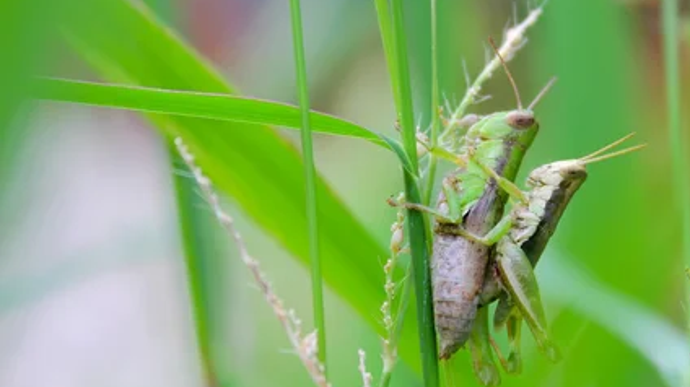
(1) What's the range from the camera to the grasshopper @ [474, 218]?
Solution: 0.168 meters
